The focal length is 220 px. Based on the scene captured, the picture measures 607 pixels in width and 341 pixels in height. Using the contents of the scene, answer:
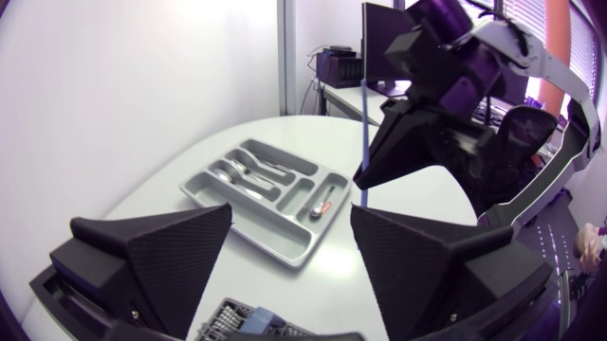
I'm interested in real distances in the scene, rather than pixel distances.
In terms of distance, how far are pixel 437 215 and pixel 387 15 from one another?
1.022 m

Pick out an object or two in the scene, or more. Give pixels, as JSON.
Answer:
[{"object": "straw", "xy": [365, 142]}]

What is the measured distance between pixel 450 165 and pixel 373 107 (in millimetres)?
978

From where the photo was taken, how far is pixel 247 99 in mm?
1018

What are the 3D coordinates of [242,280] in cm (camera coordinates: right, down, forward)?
(-10.0, 24.2, 35.1)

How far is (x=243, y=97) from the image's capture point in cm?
98.9

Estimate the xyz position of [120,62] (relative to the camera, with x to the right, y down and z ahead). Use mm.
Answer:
(-481, -254, 409)

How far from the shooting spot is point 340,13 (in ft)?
5.290

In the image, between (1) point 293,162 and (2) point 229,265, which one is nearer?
(2) point 229,265

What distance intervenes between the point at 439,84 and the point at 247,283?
1.382 ft

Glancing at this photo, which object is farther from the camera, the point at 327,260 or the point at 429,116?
the point at 327,260

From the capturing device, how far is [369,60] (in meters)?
1.021

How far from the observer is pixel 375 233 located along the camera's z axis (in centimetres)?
7.7

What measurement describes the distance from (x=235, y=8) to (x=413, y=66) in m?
0.887

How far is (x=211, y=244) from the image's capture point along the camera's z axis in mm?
82

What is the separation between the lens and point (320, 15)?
1.379 m

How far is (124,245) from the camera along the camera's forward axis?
0.113ft

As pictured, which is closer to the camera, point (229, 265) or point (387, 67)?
point (229, 265)
